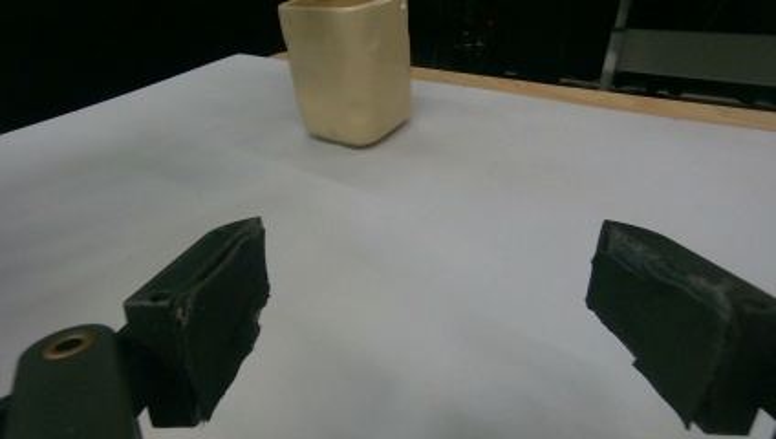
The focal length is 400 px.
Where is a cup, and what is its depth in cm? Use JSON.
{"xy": [354, 70], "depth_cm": 29.7}
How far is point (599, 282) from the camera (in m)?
0.090
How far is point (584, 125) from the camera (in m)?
0.345
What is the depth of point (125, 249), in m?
0.258
